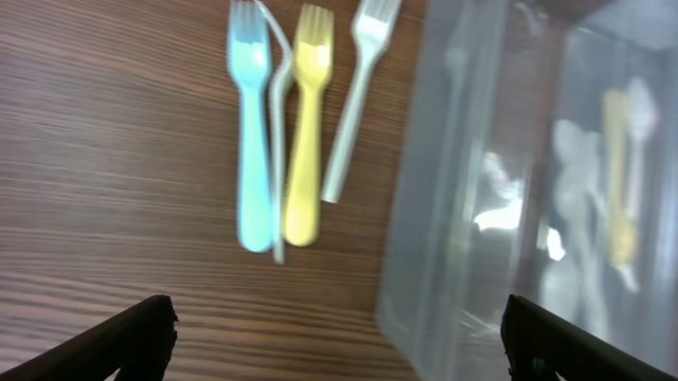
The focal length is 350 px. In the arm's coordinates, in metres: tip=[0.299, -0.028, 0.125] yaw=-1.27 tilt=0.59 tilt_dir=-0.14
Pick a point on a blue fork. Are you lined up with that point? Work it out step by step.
Blue fork: at (248, 58)
Going straight down, the gripper lands at: (280, 255)
Error right in the picture ≈ -0.024 m
Error up in the picture ≈ 0.127 m
Picture right, in the arm's axes = (cos(yaw), sin(yaw)) = (cos(-1.27), sin(-1.27)) = (0.296, -0.955)
Picture up, in the arm's axes = (-sin(yaw), cos(yaw)) = (0.955, 0.296)
Move = error right × picture right + error up × picture up = -0.024 × (0.296, -0.955) + 0.127 × (0.955, 0.296) = (0.114, 0.061) m
New position = tip + move = (0.299, -0.028) + (0.114, 0.061) = (0.413, 0.033) m
Length of the move = √(0.114² + 0.061²) = 0.129 m
Lined up (within 0.02 m)? 0.129 ≥ 0.02, so no
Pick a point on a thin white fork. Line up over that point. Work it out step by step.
Thin white fork: at (371, 31)
Going straight down, the gripper lands at: (280, 255)
Error right in the picture ≈ 0.061 m
Error up in the picture ≈ 0.160 m
Picture right, in the arm's axes = (cos(yaw), sin(yaw)) = (cos(-1.27), sin(-1.27)) = (0.296, -0.955)
Picture up, in the arm's axes = (-sin(yaw), cos(yaw)) = (0.955, 0.296)
Move = error right × picture right + error up × picture up = 0.061 × (0.296, -0.955) + 0.160 × (0.955, 0.296) = (0.171, -0.011) m
New position = tip + move = (0.299, -0.028) + (0.171, -0.011) = (0.470, -0.039) m
Length of the move = √(0.171² + (-0.011)²) = 0.171 m
Lined up to begin with (within 0.02 m)? 0.171 ≥ 0.02, so no
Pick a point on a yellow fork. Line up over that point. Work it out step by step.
Yellow fork: at (314, 40)
Going straight down, the gripper lands at: (280, 255)
Error right in the picture ≈ 0.020 m
Error up in the picture ≈ 0.148 m
Picture right, in the arm's axes = (cos(yaw), sin(yaw)) = (cos(-1.27), sin(-1.27)) = (0.296, -0.955)
Picture up, in the arm's axes = (-sin(yaw), cos(yaw)) = (0.955, 0.296)
Move = error right × picture right + error up × picture up = 0.020 × (0.296, -0.955) + 0.148 × (0.955, 0.296) = (0.147, 0.025) m
New position = tip + move = (0.299, -0.028) + (0.147, 0.025) = (0.446, -0.003) m
Length of the move = √(0.147² + 0.025²) = 0.149 m
Lined up to begin with (within 0.02 m)? 0.149 ≥ 0.02, so no
